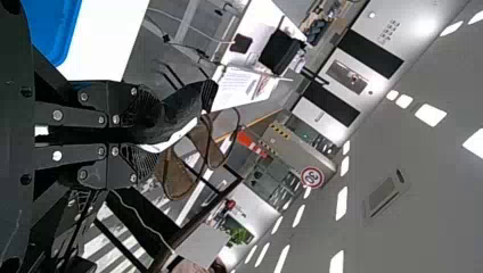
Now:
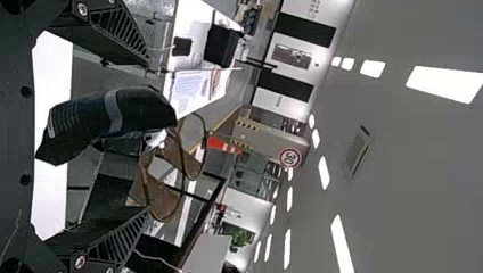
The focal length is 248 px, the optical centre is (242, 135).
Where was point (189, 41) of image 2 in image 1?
[250, 41]
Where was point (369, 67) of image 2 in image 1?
[427, 112]
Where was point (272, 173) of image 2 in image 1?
[290, 184]
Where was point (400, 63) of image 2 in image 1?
[464, 118]
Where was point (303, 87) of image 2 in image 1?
[349, 110]
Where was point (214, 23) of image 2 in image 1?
[280, 28]
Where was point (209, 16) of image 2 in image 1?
[276, 21]
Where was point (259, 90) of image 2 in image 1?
[303, 100]
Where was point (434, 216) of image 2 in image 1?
out of view
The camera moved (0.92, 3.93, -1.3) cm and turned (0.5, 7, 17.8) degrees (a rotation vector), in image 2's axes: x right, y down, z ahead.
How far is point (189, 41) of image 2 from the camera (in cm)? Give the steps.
Same point in image 1: (250, 41)
Lens distortion: small
With the camera's turn undone = (250, 41) rotated by (-0.5, -7, -17.8) degrees = (191, 49)
Disparity in y = 49 − 41 = 8 px, too small to triangulate
Depth ≈ 111.2 cm
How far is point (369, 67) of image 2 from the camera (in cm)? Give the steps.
Same point in image 1: (427, 112)
Lens distortion: small
With the camera's turn undone = (427, 112) rotated by (-0.5, -7, -17.8) degrees = (370, 69)
Disparity in y = 69 − 67 = 2 px, too small to triangulate
Depth ≈ 500.1 cm
